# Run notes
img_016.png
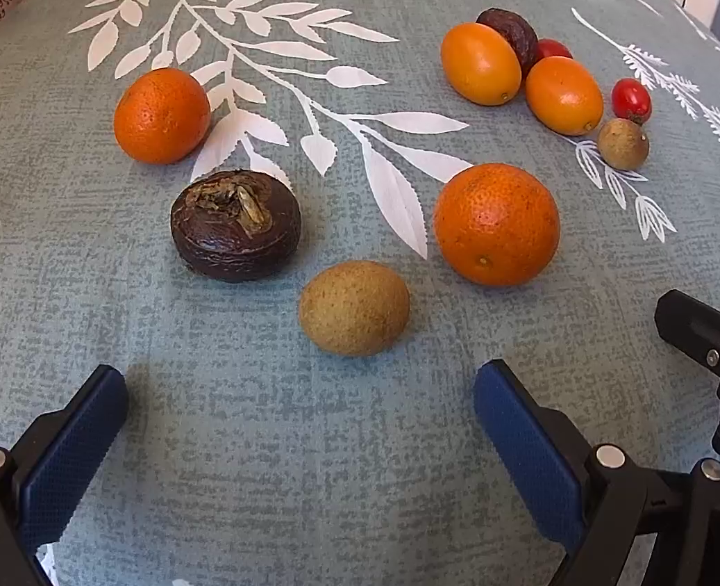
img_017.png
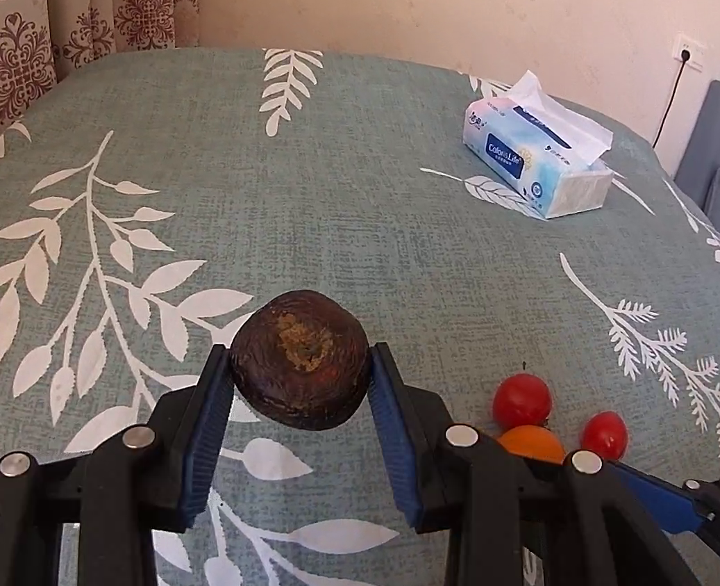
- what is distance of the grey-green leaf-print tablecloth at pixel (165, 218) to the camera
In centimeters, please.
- 24.2 cm
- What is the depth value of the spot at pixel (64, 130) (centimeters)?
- 28.7 cm
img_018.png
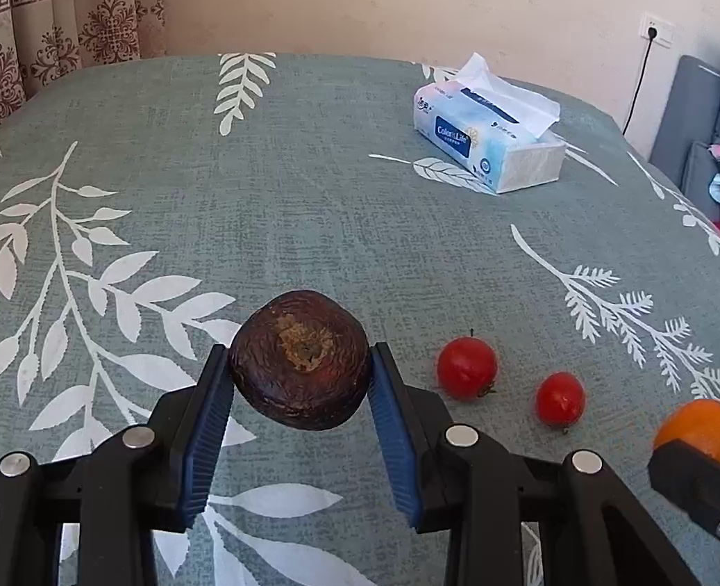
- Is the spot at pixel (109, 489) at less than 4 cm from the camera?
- no
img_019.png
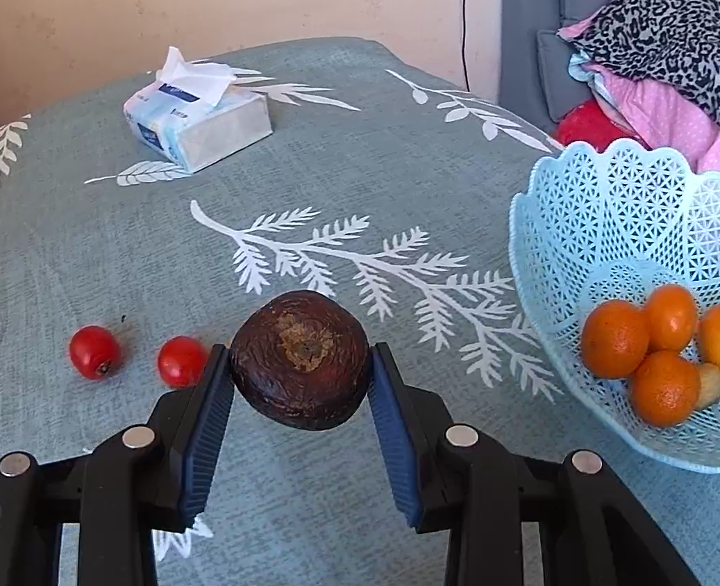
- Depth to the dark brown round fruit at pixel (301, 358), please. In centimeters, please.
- 10.9 cm
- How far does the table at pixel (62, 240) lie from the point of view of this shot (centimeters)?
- 26.5 cm
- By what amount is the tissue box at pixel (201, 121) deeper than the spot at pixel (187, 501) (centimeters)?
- 23.2 cm
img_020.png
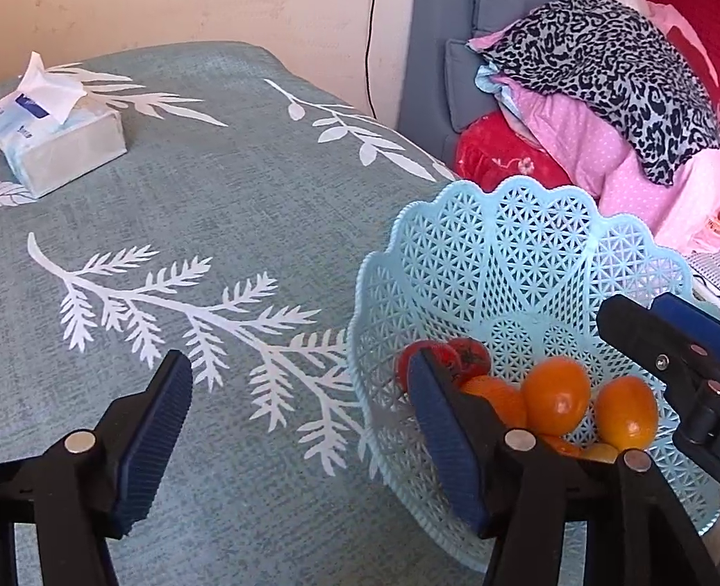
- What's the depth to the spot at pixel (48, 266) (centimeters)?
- 20.8 cm
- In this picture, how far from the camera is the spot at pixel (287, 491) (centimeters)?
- 16.2 cm
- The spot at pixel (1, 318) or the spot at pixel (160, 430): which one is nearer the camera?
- the spot at pixel (160, 430)
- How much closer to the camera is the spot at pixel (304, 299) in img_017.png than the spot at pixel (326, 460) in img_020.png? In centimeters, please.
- 5.2 cm
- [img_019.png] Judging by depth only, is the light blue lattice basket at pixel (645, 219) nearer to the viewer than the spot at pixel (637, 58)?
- yes
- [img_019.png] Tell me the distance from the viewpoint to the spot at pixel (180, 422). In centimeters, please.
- 8.3 cm
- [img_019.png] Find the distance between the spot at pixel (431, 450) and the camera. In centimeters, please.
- 8.3 cm
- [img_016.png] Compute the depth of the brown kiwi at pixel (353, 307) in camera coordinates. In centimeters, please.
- 10.4 cm
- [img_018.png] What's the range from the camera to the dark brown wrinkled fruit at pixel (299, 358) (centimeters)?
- 10.9 cm
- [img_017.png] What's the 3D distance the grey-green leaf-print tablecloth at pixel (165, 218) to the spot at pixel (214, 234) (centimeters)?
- 3.5 cm
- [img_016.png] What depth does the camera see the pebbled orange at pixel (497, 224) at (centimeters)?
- 11.2 cm
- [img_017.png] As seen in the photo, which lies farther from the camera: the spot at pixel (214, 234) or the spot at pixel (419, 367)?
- the spot at pixel (214, 234)
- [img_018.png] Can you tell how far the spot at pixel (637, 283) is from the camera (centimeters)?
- 28.1 cm
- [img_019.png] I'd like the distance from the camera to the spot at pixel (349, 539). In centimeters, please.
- 15.1 cm
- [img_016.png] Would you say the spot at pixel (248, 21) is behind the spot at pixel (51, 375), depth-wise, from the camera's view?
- yes
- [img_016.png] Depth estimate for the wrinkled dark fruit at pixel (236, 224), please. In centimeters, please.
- 11.2 cm
